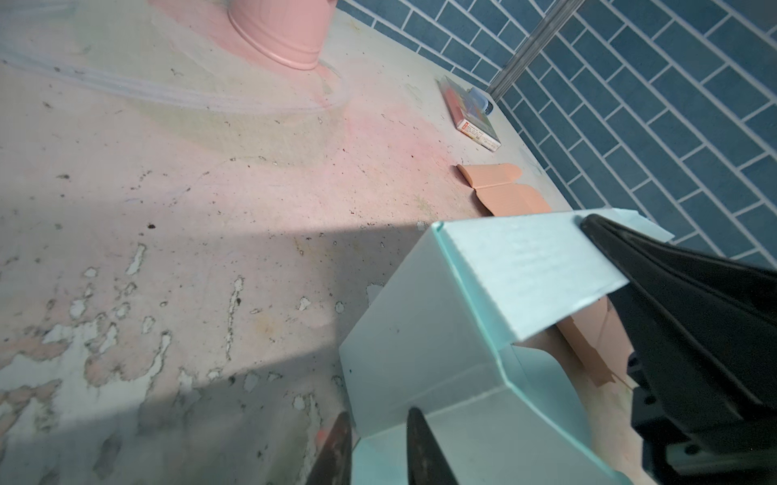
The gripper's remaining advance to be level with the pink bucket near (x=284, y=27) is 10.4 in.
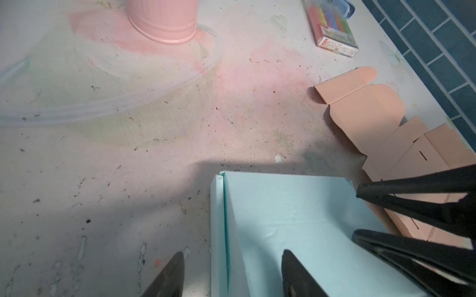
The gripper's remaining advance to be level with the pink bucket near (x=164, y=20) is 7.8 in.
